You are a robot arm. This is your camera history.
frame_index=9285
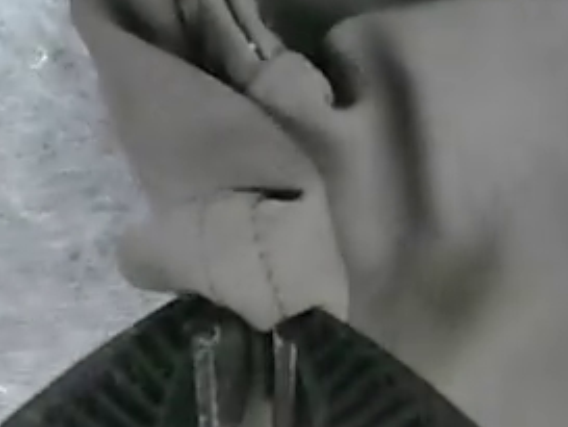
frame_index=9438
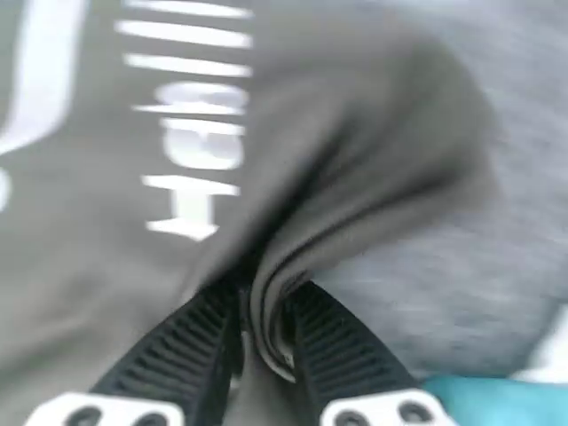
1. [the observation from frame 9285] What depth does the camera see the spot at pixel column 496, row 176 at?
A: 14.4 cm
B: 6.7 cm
A
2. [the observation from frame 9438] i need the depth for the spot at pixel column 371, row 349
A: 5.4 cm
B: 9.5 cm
B
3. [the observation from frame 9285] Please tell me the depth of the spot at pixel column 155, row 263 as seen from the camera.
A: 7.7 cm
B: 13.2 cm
B
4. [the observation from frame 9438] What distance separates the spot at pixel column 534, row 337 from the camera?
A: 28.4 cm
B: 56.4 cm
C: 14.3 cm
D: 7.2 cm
C
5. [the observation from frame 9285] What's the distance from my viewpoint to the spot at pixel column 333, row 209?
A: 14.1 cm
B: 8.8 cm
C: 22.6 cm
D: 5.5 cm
A
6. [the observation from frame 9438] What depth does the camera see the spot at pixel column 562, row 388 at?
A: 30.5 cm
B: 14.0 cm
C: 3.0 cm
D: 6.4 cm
B
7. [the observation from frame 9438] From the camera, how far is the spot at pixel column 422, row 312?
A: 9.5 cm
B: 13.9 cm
B
